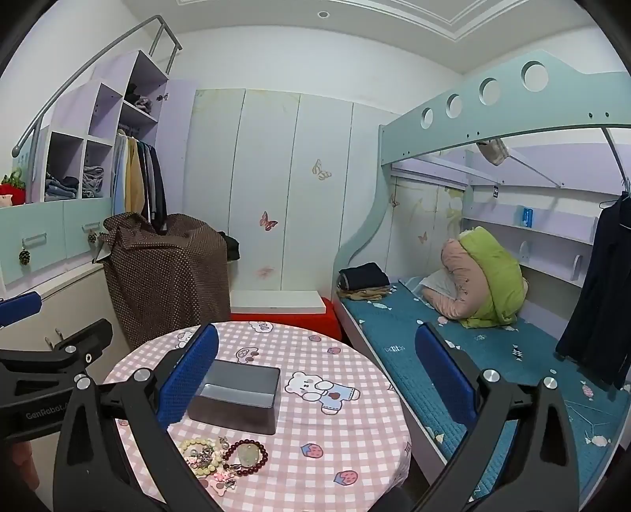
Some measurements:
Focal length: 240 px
- Depth of the spot at pixel [504, 204] from the viewer? Give it in feet.
= 4.6
- please estimate depth for the spot at pixel [457, 317]
Give it in feet.
= 4.0
- How far from the camera would you say the spot at pixel [302, 103] is? Give it in feet.
= 4.9
- Which of the spot at pixel [455, 409] and the spot at pixel [219, 225] is the camera farther from?
= spot at pixel [219, 225]
- is the spot at pixel [417, 140] behind the spot at pixel [447, 164] depth-wise
= No
- How far does the spot at pixel [417, 140] sit from the spot at pixel [302, 103]? Give it in feet.
= 2.8
